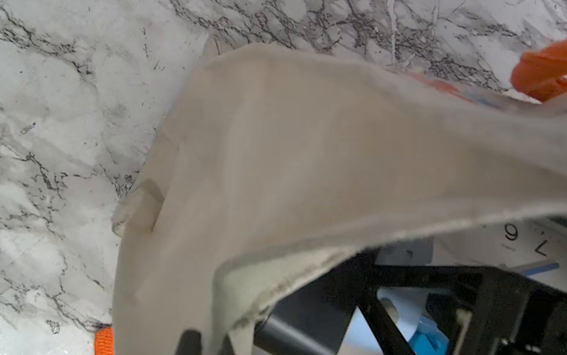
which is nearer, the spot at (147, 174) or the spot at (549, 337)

the spot at (549, 337)

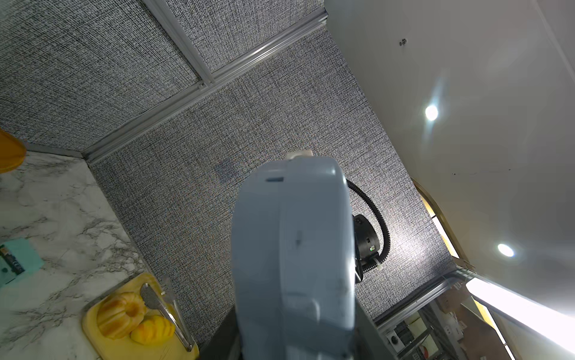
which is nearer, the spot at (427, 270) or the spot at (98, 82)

the spot at (98, 82)

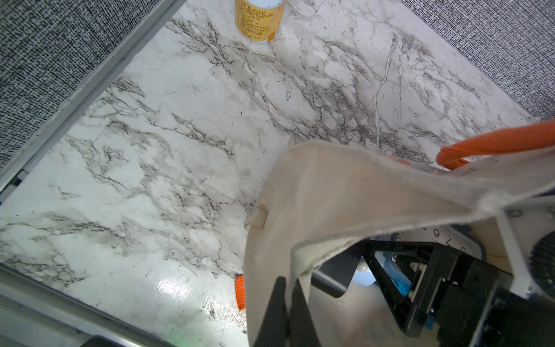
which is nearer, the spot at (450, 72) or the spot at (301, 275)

the spot at (301, 275)

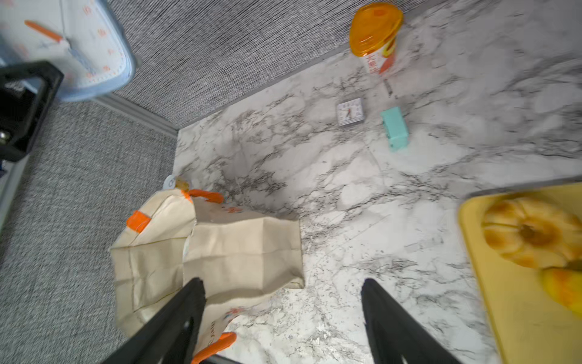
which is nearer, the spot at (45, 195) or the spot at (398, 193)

the spot at (398, 193)

